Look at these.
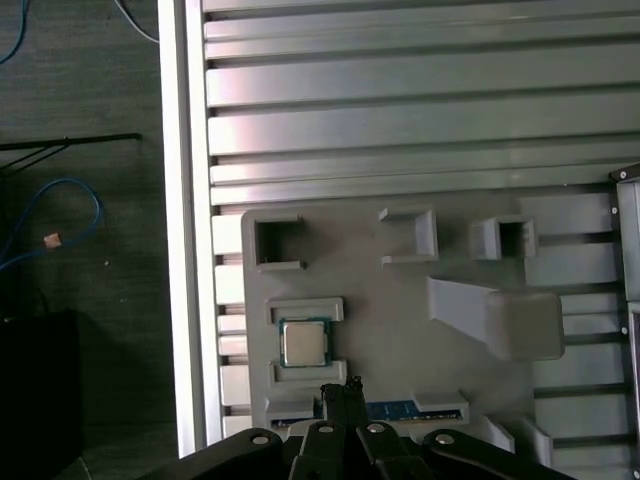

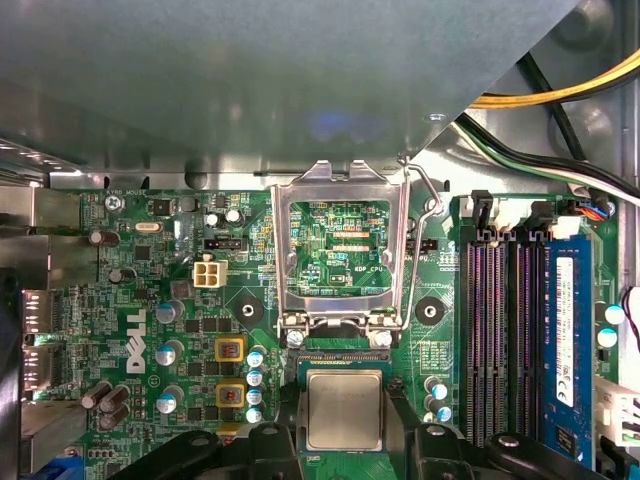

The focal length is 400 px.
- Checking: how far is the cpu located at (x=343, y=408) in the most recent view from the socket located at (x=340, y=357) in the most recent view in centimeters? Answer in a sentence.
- Measured point to point, the cpu located at (x=343, y=408) in the most recent view and the socket located at (x=340, y=357) in the most recent view are 1.9 cm apart.
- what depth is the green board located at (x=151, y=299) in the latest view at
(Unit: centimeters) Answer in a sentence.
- The depth at the green board located at (x=151, y=299) in the latest view is 16.3 cm.
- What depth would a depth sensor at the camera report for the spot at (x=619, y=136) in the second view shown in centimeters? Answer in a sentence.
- Along the camera's viewing axis, the spot at (x=619, y=136) in the second view shown is 17.6 cm out.
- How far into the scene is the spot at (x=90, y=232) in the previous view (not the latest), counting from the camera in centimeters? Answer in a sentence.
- The spot at (x=90, y=232) in the previous view (not the latest) lies at roughly 118.9 cm from the camera.
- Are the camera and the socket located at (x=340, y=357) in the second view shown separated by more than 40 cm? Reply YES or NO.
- NO
